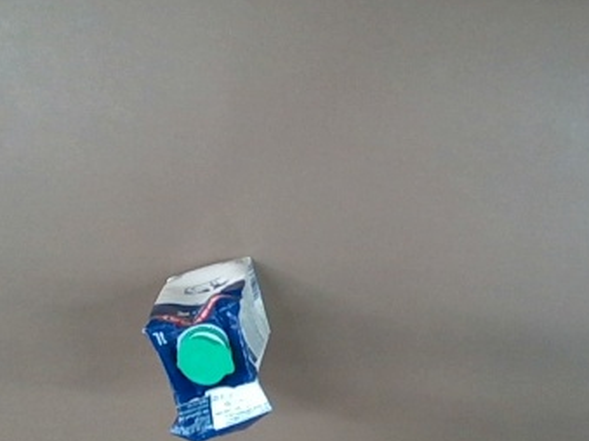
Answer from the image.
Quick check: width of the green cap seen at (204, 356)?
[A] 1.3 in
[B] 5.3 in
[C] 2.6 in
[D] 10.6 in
A

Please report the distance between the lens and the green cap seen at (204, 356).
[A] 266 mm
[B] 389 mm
B

